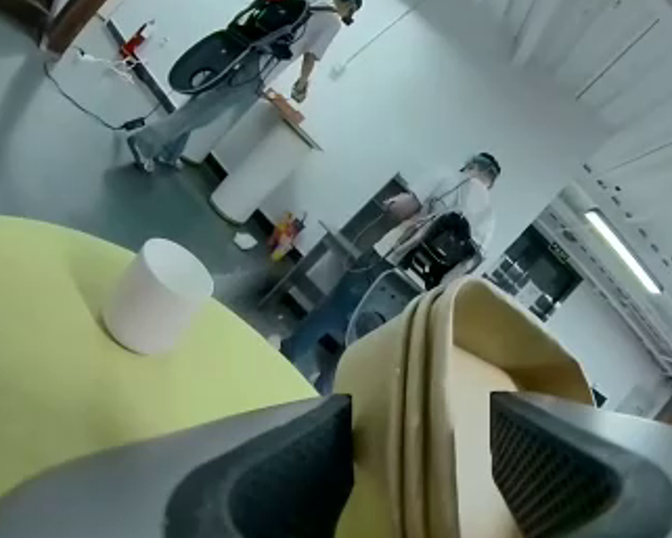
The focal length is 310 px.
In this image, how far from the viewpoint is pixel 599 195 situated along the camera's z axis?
2.360 m

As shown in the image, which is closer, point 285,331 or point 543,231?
point 285,331

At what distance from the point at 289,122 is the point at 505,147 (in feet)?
4.937

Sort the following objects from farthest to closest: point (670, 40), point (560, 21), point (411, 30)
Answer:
1. point (411, 30)
2. point (560, 21)
3. point (670, 40)

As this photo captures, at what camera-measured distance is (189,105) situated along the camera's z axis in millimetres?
1582

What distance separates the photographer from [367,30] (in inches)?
85.07

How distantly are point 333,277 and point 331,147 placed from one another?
3.100ft

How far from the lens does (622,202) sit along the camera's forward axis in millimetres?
2230

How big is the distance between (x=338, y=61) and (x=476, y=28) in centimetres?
115.4

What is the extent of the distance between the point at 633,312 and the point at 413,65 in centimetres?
398.1

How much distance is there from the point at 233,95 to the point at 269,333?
1.365 m

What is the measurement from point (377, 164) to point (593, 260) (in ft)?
10.181

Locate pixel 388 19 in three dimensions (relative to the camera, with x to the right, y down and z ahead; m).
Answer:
(0.319, -2.011, 2.116)

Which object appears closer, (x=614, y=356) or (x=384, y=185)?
(x=384, y=185)

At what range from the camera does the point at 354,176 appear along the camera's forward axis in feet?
7.292

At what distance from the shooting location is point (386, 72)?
2.140 metres

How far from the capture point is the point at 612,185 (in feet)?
7.218

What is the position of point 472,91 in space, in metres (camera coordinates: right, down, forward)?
(0.960, -1.342, 1.993)

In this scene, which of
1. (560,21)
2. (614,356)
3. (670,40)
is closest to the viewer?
(670,40)

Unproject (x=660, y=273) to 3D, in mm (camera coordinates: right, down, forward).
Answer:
(3365, 114, 2239)

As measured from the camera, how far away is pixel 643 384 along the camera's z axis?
3082 mm

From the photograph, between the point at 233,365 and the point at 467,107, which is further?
the point at 467,107

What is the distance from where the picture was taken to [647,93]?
1.194 meters
